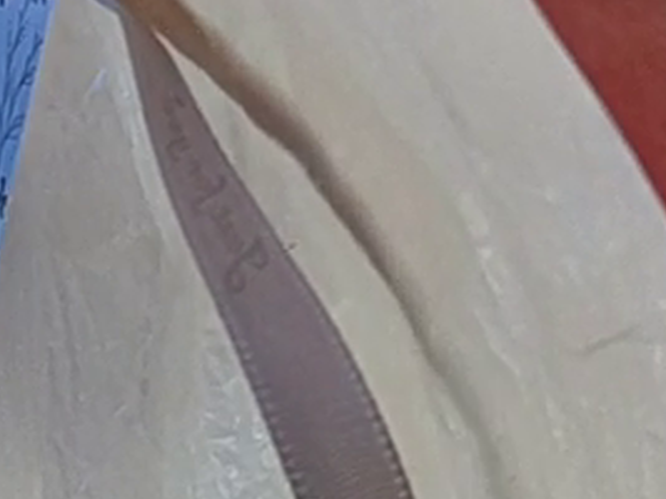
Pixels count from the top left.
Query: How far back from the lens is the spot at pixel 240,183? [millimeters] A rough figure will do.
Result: 123 millimetres
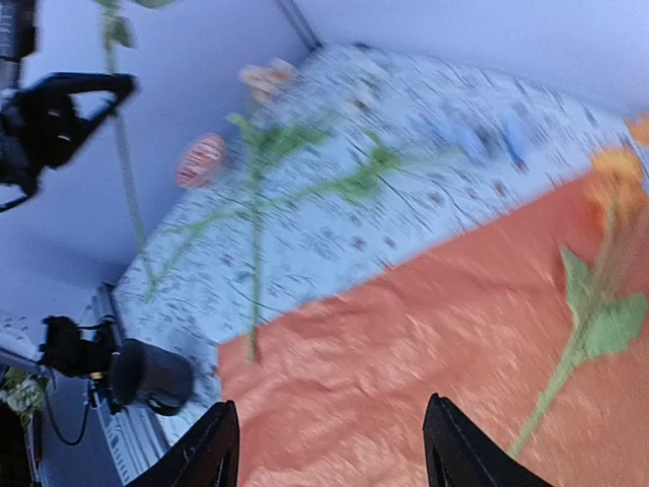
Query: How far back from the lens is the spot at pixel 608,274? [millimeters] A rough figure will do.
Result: 249 millimetres
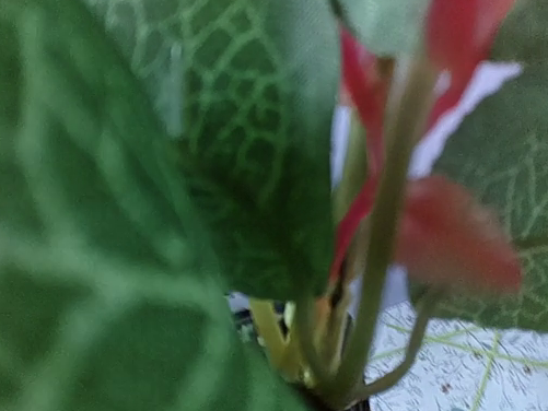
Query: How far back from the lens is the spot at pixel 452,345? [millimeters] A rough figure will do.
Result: 537 millimetres
